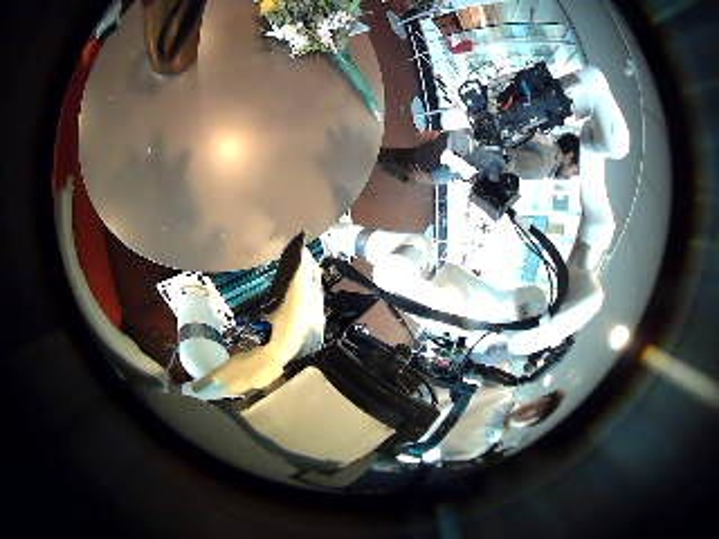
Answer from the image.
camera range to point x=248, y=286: 0.326 m
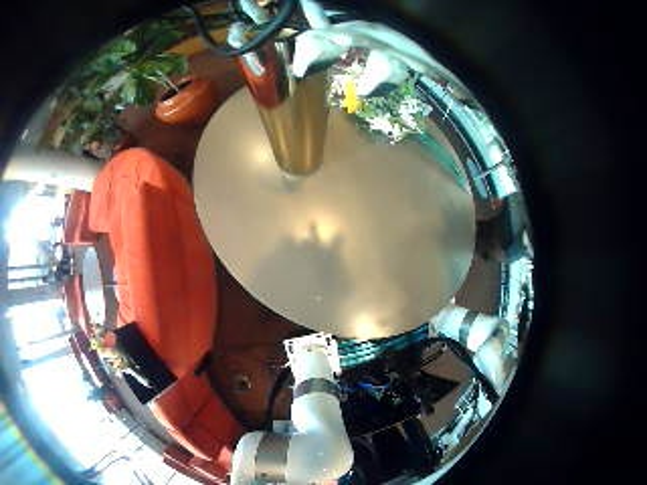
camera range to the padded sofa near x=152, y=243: 0.610 m
